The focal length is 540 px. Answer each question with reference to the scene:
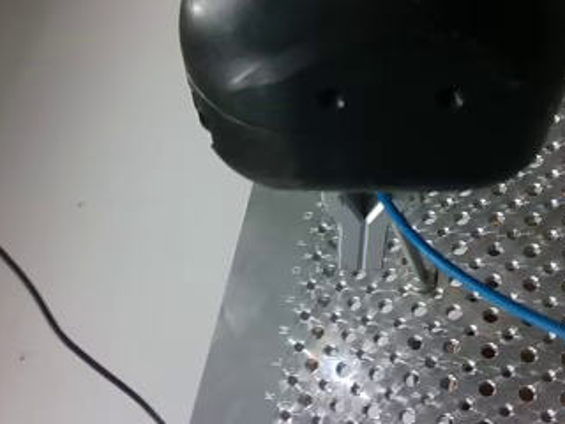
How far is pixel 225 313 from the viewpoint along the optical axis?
13.99 inches

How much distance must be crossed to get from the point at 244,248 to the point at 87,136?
133.1cm

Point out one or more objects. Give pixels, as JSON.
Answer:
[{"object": "cable", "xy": [505, 301]}]

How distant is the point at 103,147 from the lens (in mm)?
1529

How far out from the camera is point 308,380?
1.032 feet

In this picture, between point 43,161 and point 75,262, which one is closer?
point 75,262

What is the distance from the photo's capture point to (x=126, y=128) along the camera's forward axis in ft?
5.030

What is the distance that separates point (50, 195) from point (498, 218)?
4.650 feet

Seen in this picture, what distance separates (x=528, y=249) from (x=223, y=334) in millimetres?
195

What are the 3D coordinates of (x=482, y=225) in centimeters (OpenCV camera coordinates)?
(12.1, 0.8, 31.7)

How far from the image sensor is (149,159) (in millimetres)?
1440

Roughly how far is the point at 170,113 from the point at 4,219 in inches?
21.18

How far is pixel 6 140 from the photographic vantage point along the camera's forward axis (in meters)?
1.699

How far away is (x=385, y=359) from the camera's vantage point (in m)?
0.303

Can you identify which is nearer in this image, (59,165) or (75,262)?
(75,262)

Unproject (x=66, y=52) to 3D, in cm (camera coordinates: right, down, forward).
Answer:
(-69.6, -51.6, 180.7)

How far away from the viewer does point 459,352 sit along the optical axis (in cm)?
28.8

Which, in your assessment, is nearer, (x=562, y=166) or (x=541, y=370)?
(x=541, y=370)
